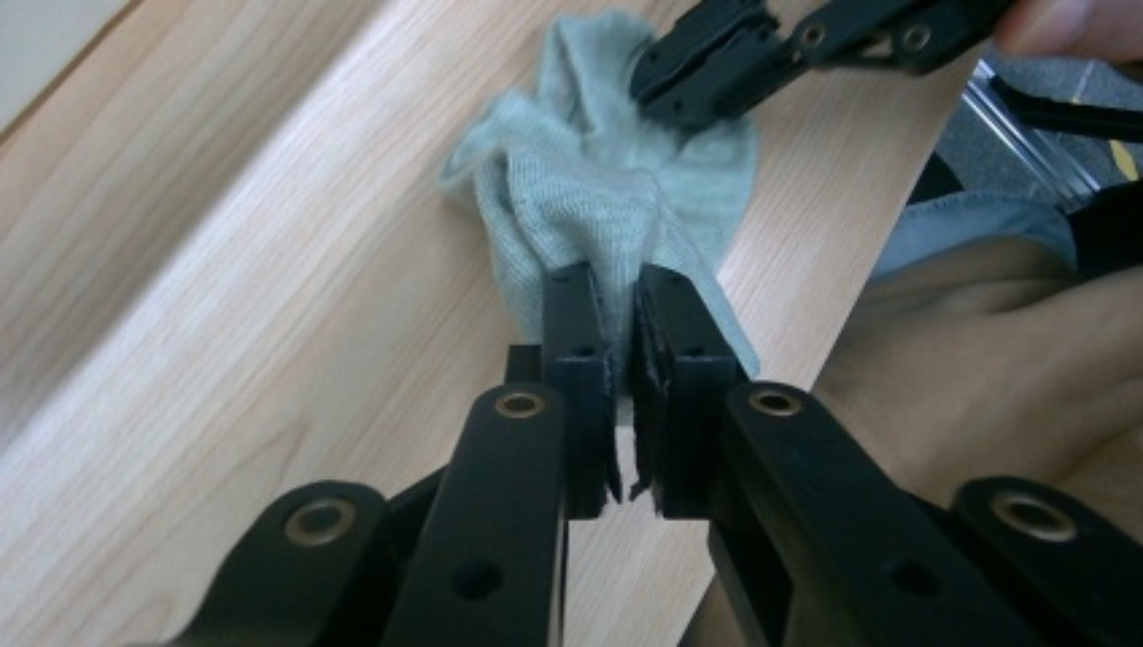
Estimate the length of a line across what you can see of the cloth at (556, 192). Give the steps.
Real size: about 9.0 cm
Edge pixels: (448, 192), (748, 192)
Size in pixels = 748 - 448 = 300 px
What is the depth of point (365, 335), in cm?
15.5
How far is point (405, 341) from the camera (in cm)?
15.8
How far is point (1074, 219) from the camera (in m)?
0.374
